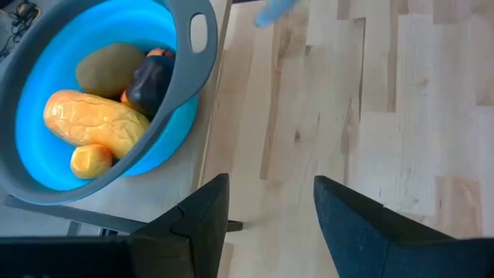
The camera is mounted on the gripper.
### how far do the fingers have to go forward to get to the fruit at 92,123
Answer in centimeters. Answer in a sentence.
The fruit at 92,123 lies ahead of the gripper tips, along the gripper axis, by 10.7 centimeters.

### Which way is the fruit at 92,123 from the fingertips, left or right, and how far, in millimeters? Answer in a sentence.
Laterally, the fruit at 92,123 lies away from the gripper tips by 144 millimeters to the left.

